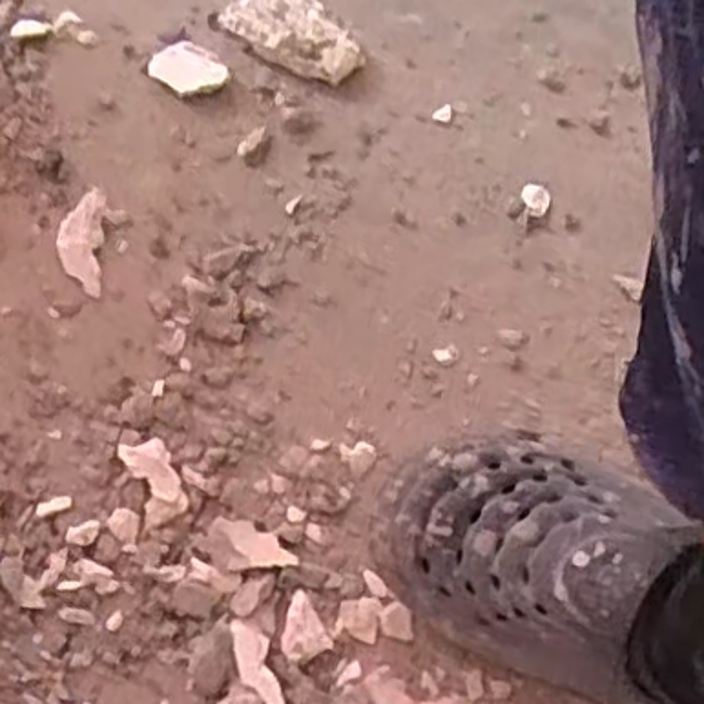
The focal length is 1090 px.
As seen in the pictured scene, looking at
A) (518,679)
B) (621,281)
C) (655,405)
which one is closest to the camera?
(655,405)

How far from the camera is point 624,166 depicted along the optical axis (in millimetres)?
718

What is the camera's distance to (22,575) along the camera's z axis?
65.3 centimetres

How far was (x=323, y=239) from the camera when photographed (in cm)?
71.7

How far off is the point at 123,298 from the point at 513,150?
27.7cm

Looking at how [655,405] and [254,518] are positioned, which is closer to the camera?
[655,405]

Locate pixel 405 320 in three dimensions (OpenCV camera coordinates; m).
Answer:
(0.034, -0.020, 0.699)

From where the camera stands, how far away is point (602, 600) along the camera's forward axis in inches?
21.36

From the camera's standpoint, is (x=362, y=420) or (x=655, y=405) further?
(x=362, y=420)

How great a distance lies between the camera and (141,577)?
2.143 feet

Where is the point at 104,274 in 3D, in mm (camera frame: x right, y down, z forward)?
(-161, -50, 709)

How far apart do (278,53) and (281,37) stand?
11mm

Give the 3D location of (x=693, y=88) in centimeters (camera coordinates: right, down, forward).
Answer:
(9.7, -7.5, 31.3)

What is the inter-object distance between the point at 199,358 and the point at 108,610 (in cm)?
16.4

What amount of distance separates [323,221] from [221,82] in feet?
0.40

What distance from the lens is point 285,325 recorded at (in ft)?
2.31

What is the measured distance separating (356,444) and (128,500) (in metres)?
0.14

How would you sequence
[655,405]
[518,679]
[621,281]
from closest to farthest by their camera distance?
1. [655,405]
2. [518,679]
3. [621,281]

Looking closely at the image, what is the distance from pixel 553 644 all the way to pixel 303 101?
39.3cm

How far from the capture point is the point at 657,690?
21.28 inches

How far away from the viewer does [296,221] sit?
72.1cm

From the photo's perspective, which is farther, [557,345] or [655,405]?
[557,345]

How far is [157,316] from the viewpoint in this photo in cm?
70.2
